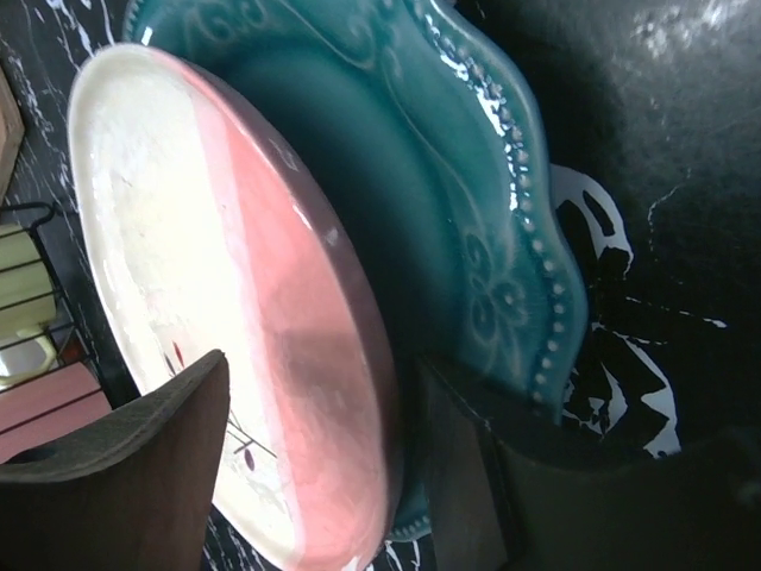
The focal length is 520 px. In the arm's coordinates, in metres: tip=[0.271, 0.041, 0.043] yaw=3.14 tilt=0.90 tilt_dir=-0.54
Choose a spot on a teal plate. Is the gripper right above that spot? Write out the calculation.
Teal plate: pixel (440, 155)
Going straight down, the gripper lands at: (320, 356)
Offset right in the picture: about 0.022 m
Offset up in the picture: about 0.058 m
Picture right, in the arm's axes = (cos(yaw), sin(yaw)) = (cos(3.14), sin(3.14)) = (-1.000, 0.002)
Picture up, in the arm's axes = (-sin(yaw), cos(yaw)) = (-0.002, -1.000)
Move = offset right * picture right + offset up * picture up = 0.022 * (-1.000, 0.002) + 0.058 * (-0.002, -1.000) = (-0.022, -0.058) m
New position = tip + move = (0.271, 0.041) + (-0.022, -0.058) = (0.249, -0.017) m
Distance to move = sqrt((-0.022)^2 + (-0.058)^2) = 0.062 m
Lined up (within 0.02 m)? 0.062 >= 0.02, so no
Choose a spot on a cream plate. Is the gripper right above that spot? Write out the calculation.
Cream plate: pixel (167, 238)
Going straight down, the gripper lands at: (320, 356)
Offset right in the picture: about -0.084 m
Offset up in the picture: about 0.015 m
Picture right, in the arm's axes = (cos(yaw), sin(yaw)) = (cos(3.14), sin(3.14)) = (-1.000, 0.002)
Picture up, in the arm's axes = (-sin(yaw), cos(yaw)) = (-0.002, -1.000)
Move = offset right * picture right + offset up * picture up = -0.084 * (-1.000, 0.002) + 0.015 * (-0.002, -1.000) = (0.084, -0.015) m
New position = tip + move = (0.271, 0.041) + (0.084, -0.015) = (0.355, 0.026) m
Distance to move = sqrt(0.084^2 + (-0.015)^2) = 0.085 m
Lined up (within 0.02 m)? 0.085 >= 0.02, so no
